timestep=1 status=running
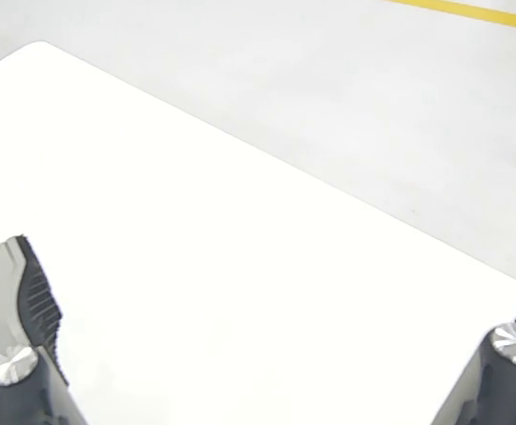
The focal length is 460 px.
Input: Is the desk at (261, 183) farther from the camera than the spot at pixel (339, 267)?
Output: yes
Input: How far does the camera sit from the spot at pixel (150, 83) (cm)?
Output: 179.4 cm
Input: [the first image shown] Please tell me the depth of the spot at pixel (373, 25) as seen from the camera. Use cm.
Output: 178.6 cm
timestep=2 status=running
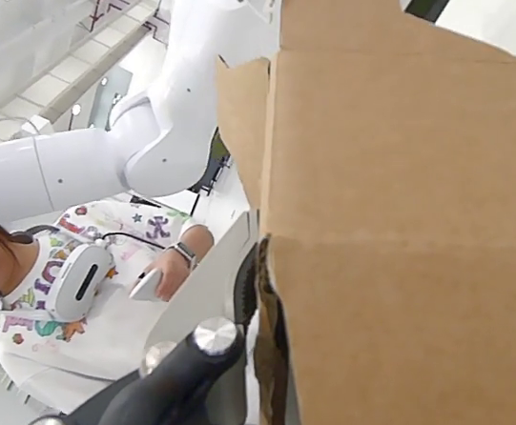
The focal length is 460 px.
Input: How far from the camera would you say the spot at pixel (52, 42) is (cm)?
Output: 591.8 cm
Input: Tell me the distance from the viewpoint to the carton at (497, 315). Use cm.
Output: 6.5 cm
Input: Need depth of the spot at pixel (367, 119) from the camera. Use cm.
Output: 10.2 cm
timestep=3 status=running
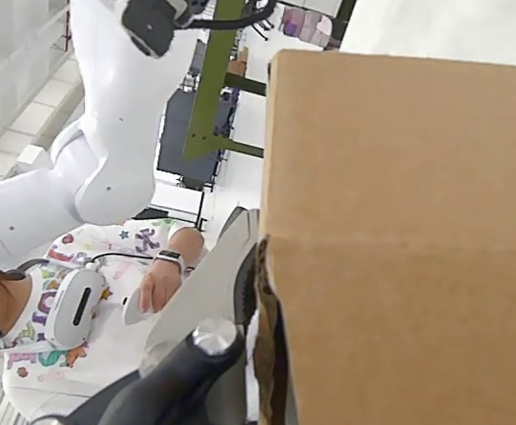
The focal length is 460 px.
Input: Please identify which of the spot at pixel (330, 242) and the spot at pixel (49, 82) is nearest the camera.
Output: the spot at pixel (330, 242)
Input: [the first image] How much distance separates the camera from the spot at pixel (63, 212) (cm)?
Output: 50.2 cm
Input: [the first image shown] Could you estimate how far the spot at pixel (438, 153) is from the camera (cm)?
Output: 127.8 cm
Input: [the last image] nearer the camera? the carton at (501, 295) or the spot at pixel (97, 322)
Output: the carton at (501, 295)
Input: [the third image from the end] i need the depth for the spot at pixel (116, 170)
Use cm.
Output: 52.9 cm
